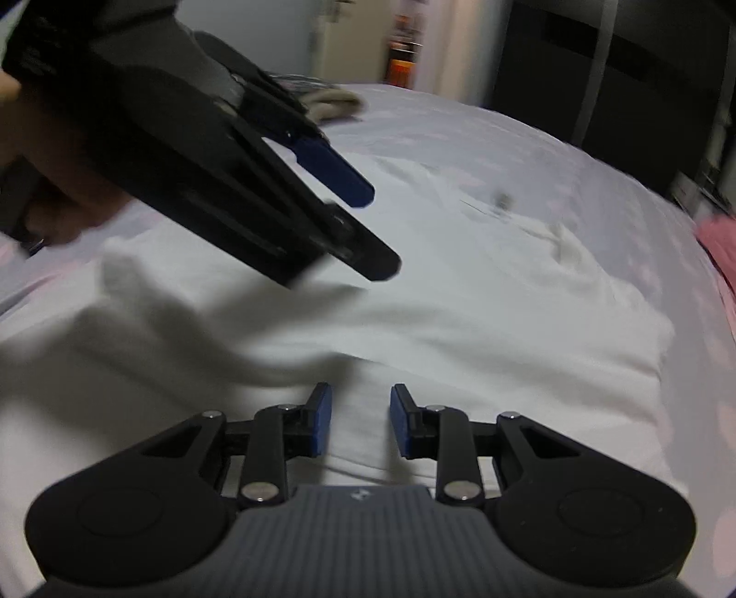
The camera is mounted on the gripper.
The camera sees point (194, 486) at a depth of 5.4 cm.
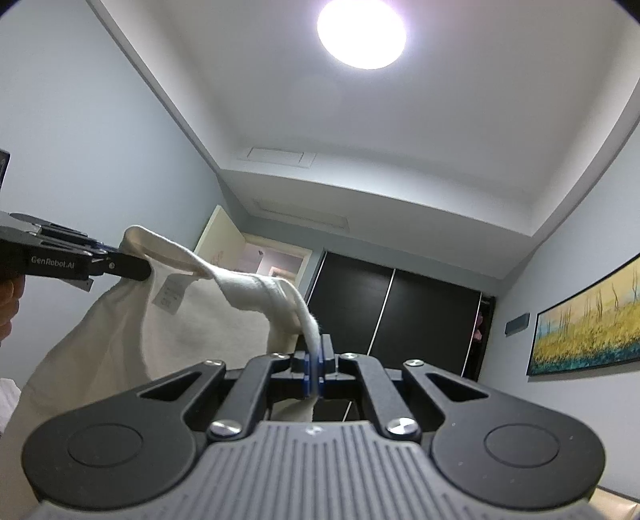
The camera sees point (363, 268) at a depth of 308.8 cm.
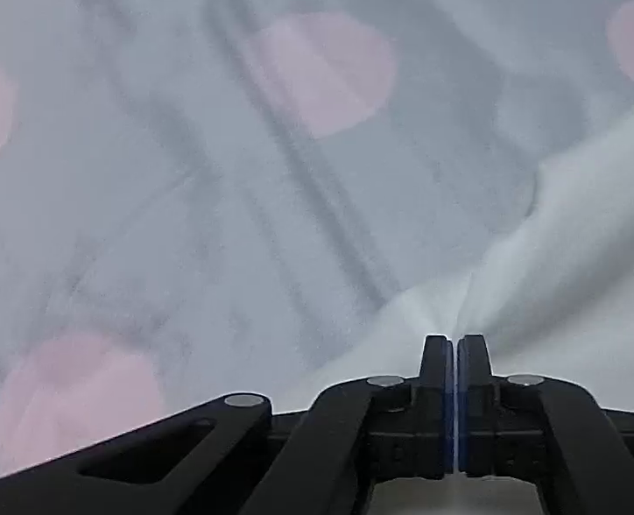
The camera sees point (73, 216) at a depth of 24.2 cm.
